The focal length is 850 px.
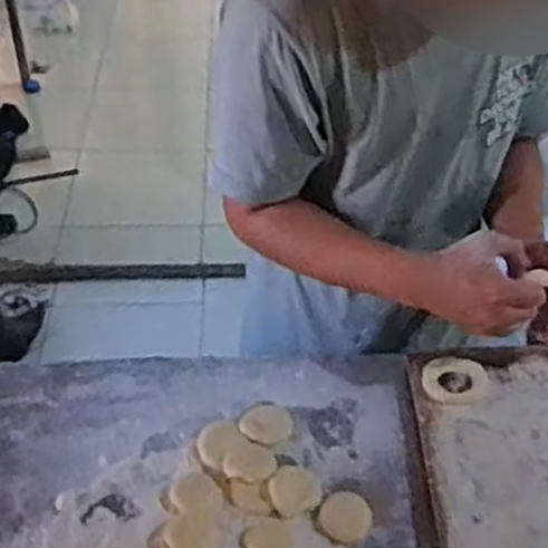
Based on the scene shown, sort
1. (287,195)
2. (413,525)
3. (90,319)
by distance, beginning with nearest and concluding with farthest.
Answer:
(413,525), (287,195), (90,319)

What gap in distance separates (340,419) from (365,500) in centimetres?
10.1

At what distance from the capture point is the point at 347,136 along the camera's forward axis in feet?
2.879

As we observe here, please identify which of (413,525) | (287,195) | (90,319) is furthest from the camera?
(90,319)

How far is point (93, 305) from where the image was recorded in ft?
7.378

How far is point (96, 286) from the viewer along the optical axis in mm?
2282

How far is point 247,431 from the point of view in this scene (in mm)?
866

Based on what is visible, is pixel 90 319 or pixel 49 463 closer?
pixel 49 463

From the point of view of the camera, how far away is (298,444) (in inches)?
34.07

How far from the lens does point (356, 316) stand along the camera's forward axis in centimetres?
102.3

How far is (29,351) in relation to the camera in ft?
7.079

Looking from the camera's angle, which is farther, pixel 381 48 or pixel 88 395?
pixel 88 395

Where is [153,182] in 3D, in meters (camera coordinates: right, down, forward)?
(-0.356, -0.272, 2.600)

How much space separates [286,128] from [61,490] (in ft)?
1.355

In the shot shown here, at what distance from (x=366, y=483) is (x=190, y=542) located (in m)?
0.184

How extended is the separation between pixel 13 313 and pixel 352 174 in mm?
1467

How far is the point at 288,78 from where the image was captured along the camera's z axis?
0.824 meters

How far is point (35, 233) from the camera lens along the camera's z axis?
7.692 feet

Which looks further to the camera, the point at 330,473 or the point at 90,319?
the point at 90,319

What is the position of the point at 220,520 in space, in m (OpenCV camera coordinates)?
(-0.050, 0.231, 0.796)

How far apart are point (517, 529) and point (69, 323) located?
161.7 centimetres

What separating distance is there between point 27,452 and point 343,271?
14.39 inches

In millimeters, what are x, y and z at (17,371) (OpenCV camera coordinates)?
(-272, 104, 934)
